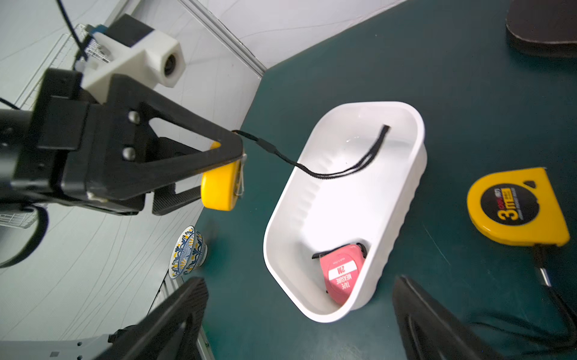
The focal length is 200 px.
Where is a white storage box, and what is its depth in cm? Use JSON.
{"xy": [327, 214], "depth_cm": 32.4}
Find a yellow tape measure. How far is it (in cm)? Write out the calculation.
Position in the image: (515, 214)
Opposite edges: (512, 171), (521, 245)
Span in the image = √((521 - 512)² + (245 - 171)²) = 75 px
Actual span ≈ 6.1 cm
Depth = focal length · actual span / span in the image = 200 · 6.1 / 75 = 16.3 cm
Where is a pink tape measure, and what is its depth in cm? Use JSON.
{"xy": [341, 260], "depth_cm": 25.7}
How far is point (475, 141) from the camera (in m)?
0.232
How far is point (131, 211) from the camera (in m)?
0.150
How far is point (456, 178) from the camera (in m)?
0.229
